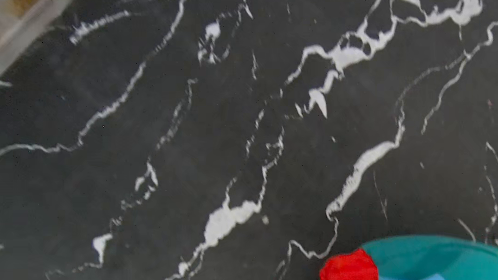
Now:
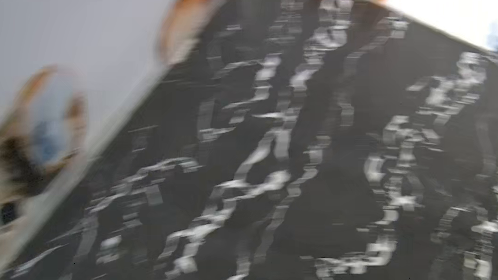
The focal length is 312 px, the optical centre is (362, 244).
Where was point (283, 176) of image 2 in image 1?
[477, 6]
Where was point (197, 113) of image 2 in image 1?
out of view
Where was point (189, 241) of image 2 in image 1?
[331, 67]
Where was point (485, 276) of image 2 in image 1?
out of view
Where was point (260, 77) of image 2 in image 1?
out of view
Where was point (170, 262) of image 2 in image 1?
[298, 91]
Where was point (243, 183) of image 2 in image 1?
out of view
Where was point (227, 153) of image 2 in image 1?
out of view
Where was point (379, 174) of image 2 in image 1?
out of view
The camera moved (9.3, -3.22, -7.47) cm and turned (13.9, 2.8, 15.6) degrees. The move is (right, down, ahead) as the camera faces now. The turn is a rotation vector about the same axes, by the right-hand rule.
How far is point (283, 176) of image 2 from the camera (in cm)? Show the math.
Same point in image 1: (477, 6)
Lens distortion: small, but non-square pixels can throw off triangulation
Depth by eye ~ 27.0 cm
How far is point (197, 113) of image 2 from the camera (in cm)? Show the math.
Same point in image 1: out of view, so can't triangulate
Depth by eye ~ 27.7 cm
